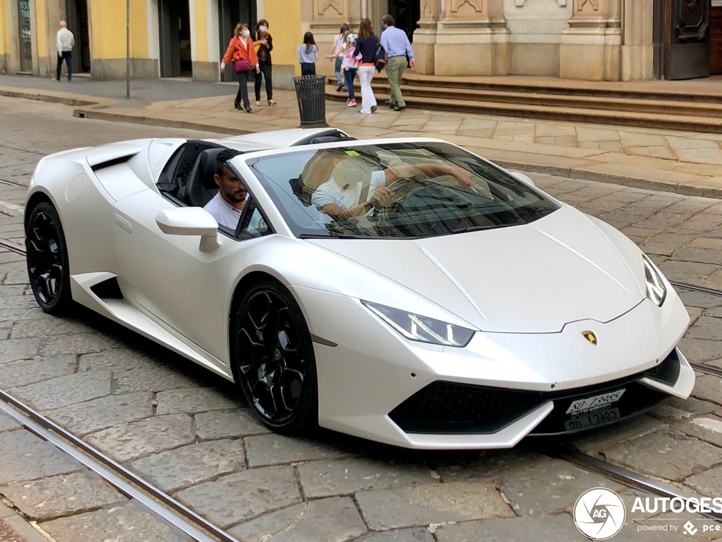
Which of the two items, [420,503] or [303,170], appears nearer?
[420,503]

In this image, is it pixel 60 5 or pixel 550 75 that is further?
pixel 60 5

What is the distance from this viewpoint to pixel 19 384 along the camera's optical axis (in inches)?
192

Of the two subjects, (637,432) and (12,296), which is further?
(12,296)

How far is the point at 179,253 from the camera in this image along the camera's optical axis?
186 inches

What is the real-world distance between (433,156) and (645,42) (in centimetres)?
1290

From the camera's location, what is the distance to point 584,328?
3.76 m

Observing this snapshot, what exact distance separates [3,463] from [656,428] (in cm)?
273

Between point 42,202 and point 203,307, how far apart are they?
1960 mm

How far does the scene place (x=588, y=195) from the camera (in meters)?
10.1

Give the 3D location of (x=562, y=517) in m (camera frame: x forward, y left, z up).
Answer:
(3.39, -0.71, -0.86)

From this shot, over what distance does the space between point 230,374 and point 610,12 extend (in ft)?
46.6

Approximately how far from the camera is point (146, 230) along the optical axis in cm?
503

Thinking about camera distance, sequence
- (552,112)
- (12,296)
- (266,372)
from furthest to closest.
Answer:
1. (552,112)
2. (12,296)
3. (266,372)

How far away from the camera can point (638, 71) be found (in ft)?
54.9

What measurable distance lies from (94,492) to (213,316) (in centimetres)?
107

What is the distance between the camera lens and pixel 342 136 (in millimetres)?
5637

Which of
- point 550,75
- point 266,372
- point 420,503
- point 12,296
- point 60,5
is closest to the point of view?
point 420,503

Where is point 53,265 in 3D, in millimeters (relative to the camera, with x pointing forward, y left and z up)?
(5915, 1883, 35)

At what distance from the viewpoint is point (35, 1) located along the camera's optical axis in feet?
99.4

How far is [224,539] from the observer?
3.31 metres

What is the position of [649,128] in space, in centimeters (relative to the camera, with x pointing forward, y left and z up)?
(1409, -421, 208)

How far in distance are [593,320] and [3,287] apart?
4431 mm
